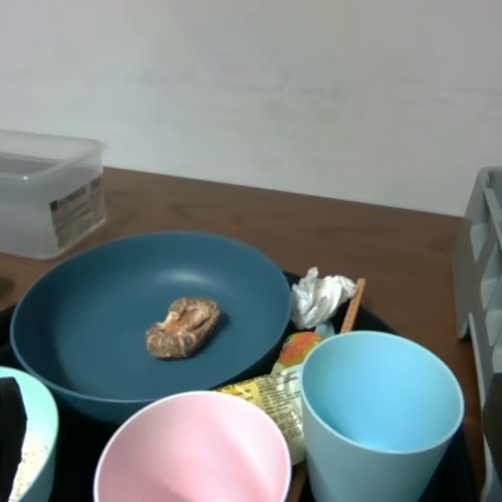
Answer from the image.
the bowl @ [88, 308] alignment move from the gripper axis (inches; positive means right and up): (-6, -5)
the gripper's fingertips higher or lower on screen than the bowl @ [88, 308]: lower
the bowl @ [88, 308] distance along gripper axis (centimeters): 25
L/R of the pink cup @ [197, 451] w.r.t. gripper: left
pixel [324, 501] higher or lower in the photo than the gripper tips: lower
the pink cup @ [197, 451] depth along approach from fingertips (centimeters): 8
